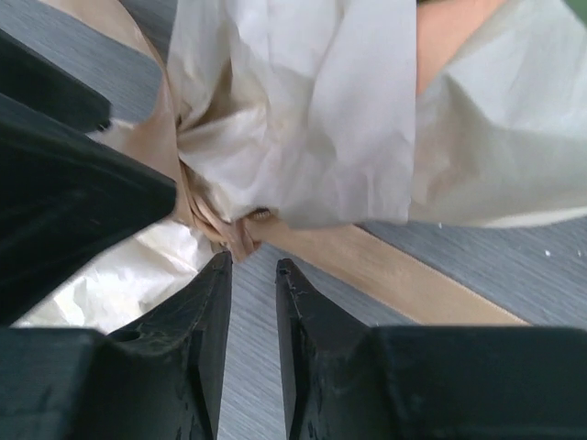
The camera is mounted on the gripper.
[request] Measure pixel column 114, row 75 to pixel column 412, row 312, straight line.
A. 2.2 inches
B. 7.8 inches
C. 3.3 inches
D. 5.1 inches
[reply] B
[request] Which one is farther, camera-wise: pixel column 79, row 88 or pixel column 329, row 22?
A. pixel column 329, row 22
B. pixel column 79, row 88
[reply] B
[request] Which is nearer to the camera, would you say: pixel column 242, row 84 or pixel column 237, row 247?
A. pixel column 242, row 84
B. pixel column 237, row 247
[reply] A
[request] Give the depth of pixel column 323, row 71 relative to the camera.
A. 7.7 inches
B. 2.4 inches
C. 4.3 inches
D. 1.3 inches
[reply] C
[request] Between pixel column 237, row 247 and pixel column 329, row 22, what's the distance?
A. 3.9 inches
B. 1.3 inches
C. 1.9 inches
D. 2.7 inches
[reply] A
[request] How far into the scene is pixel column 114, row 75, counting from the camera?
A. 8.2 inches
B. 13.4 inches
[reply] A
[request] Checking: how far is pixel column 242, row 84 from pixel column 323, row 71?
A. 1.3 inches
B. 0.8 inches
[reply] A
